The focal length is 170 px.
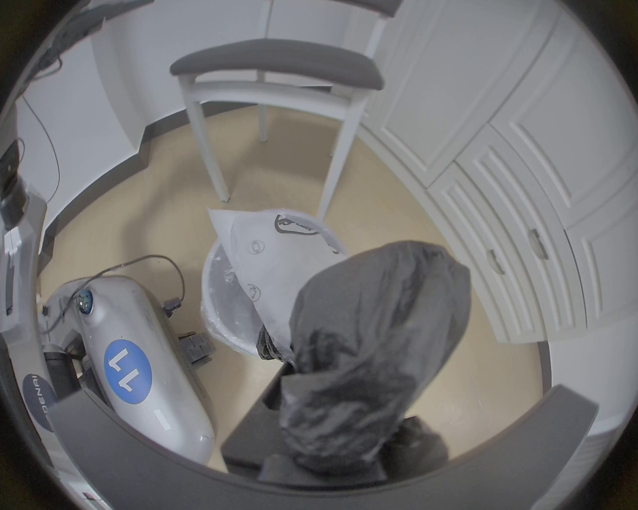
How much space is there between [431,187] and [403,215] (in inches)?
6.99

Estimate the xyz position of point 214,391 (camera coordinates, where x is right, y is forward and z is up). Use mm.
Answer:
(-273, 336, -357)

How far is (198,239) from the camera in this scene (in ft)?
1.563

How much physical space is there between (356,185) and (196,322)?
734 mm

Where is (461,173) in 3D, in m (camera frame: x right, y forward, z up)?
(0.514, 0.471, 0.296)

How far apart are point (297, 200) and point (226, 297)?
0.439 metres

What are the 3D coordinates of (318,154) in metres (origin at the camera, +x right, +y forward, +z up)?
(0.004, 0.704, 0.452)

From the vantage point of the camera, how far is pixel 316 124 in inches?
31.80

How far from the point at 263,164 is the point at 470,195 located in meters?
0.798

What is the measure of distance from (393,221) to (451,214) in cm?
25.5

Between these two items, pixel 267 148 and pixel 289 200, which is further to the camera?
pixel 267 148

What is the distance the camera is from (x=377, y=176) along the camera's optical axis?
720 millimetres

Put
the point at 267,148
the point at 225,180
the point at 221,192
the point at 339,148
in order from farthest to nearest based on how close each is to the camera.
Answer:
the point at 267,148, the point at 225,180, the point at 221,192, the point at 339,148

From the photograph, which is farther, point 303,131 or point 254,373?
point 303,131

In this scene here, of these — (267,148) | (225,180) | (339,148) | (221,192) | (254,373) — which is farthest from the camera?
(267,148)

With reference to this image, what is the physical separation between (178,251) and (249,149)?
0.515m

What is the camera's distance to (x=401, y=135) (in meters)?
0.605

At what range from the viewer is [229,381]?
0.356 m

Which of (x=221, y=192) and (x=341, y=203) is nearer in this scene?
(x=221, y=192)

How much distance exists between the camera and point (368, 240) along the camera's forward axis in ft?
1.900

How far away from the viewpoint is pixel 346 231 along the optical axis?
1.889 feet

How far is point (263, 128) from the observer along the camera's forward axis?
61.8 cm

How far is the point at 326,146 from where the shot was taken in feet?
2.422
